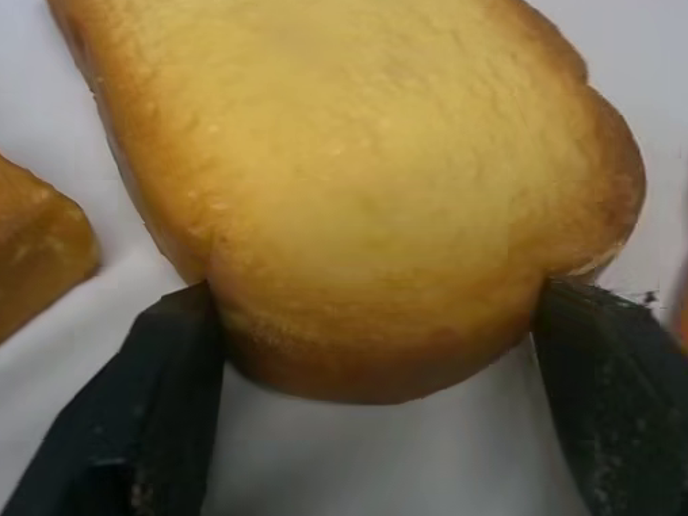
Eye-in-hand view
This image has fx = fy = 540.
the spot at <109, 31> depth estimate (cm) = 10.8
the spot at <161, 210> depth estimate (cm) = 9.0
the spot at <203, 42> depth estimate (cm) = 10.6
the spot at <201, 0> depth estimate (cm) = 11.3
